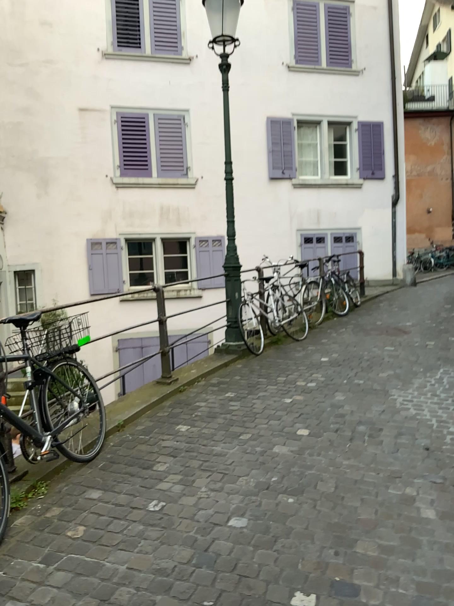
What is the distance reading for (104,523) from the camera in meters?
2.55

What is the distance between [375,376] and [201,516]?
9.02 ft

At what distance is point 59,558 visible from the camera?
2289mm

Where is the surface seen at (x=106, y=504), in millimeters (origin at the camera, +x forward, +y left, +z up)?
(2723, 653, -1089)

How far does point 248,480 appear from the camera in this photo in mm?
2951

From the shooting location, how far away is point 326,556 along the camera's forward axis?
224cm

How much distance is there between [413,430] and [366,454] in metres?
0.54

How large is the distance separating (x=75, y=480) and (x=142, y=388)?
73.7 inches

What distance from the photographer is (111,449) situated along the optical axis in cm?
342

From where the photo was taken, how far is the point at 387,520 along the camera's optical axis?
8.20ft

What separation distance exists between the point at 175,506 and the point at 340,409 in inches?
71.5

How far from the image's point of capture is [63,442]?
135 inches

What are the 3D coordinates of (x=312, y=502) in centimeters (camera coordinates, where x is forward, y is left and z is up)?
(269, -45, -107)

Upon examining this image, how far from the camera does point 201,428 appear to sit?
3777 mm

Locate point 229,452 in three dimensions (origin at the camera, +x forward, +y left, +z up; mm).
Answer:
(3348, -9, -995)

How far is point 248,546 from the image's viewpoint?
91.5 inches
